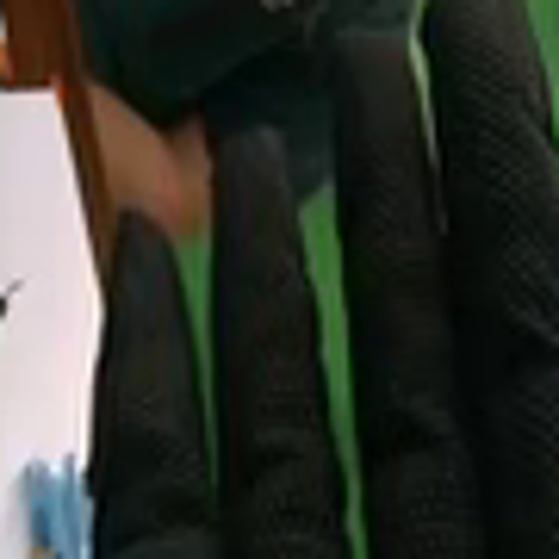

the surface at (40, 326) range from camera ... 14.2 in
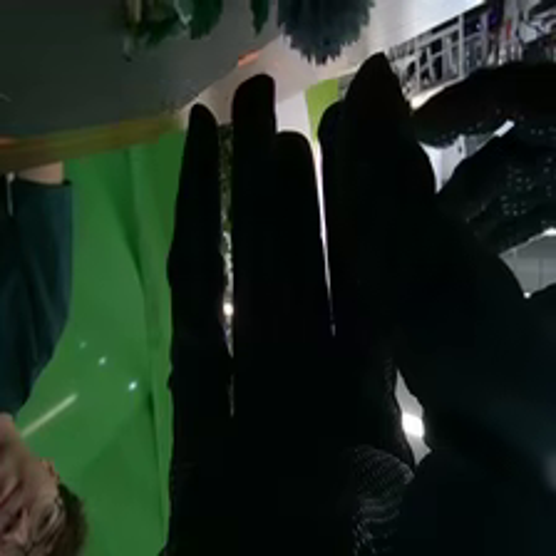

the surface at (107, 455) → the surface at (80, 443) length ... 4.4 in
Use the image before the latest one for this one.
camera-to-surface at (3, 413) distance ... 12.5 in
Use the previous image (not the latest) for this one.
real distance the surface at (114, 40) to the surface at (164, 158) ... 3.6 in
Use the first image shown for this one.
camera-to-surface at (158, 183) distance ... 32.5 in
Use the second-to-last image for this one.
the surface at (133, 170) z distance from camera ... 31.3 in
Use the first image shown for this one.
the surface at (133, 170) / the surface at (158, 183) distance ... 1.6 in
